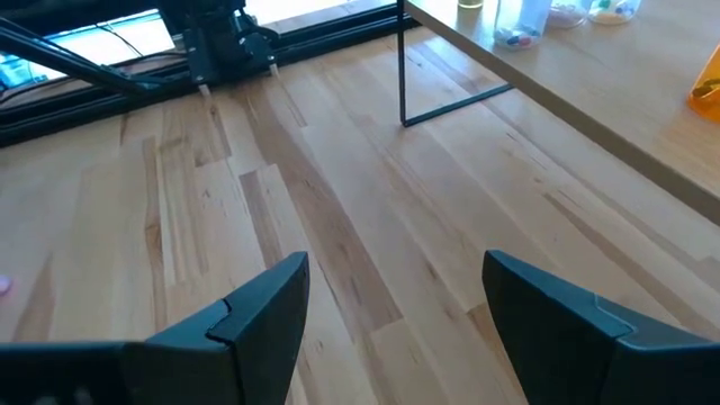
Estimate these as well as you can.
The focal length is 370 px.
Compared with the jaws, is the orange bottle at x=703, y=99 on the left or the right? right
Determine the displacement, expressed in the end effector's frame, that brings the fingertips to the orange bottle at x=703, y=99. right by 17.1 cm, then up by 3.9 cm, then forward by 10.7 cm
